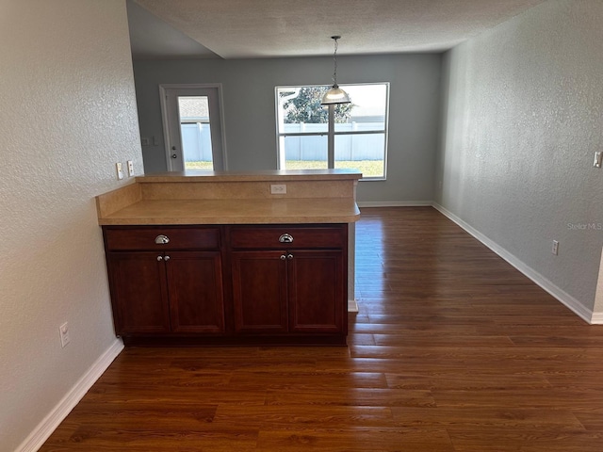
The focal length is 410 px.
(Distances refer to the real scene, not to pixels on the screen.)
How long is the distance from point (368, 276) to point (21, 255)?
2768 mm

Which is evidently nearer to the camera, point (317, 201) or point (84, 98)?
point (84, 98)

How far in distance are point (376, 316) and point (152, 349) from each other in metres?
1.54

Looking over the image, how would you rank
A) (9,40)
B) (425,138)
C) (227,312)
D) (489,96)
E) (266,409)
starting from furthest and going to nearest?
(425,138)
(489,96)
(227,312)
(266,409)
(9,40)

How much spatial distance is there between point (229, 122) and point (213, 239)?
4756mm

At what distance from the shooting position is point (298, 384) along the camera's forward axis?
2.22 metres

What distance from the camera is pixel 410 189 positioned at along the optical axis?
23.0 ft

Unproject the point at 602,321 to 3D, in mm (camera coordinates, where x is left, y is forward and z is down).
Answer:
(-2049, 2818, 651)

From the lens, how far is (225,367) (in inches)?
94.3

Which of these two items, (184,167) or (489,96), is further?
(184,167)

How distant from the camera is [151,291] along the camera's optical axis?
97.5 inches

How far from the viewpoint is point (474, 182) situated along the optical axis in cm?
515

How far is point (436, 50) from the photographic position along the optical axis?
20.3 feet

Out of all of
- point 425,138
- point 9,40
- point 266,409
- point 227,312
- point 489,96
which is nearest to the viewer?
point 9,40

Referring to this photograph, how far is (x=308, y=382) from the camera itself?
7.32 ft

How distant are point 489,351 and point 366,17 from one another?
3131mm

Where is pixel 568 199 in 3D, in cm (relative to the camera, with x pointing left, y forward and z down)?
(-201, 312, -20)

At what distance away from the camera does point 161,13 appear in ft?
11.7

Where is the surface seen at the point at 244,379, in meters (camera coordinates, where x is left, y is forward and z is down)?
(0.31, 2.27, 0.85)

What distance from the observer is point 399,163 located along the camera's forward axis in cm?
691

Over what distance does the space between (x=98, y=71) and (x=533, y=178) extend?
348cm

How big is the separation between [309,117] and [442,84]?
2151 millimetres

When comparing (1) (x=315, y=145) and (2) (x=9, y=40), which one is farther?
(1) (x=315, y=145)
